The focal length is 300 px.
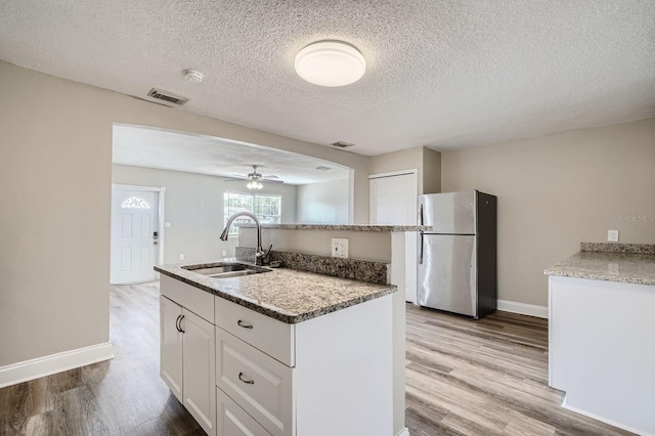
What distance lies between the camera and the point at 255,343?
1.14m

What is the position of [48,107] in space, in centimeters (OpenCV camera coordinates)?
(-216, -85, 232)

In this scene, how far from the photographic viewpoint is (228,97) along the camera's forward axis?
2.72 metres

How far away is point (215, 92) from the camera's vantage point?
2615 millimetres

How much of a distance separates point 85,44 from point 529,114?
377 centimetres

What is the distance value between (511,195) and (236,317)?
4.00m

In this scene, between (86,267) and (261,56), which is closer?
(261,56)

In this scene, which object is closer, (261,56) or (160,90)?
(261,56)

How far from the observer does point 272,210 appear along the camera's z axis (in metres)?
8.46

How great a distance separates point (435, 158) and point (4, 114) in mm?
4650

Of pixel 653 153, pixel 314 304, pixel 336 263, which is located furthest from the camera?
pixel 653 153

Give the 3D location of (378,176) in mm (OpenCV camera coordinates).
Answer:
(832, -681, 4922)

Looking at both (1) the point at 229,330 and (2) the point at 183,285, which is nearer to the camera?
(1) the point at 229,330

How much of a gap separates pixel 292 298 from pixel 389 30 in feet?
5.24

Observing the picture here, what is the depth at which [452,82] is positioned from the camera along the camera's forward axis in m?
2.38

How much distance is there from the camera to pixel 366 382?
1.29 m

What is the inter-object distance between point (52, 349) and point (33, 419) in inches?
27.0

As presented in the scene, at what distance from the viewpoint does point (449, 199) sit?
383 centimetres

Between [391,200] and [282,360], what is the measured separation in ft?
13.0

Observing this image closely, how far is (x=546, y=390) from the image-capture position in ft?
6.81

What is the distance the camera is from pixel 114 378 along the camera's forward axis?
2.23m

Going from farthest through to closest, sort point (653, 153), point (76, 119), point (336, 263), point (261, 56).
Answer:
1. point (653, 153)
2. point (76, 119)
3. point (261, 56)
4. point (336, 263)

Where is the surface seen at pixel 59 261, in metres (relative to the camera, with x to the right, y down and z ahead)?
(-2.10, 0.34, 2.35)
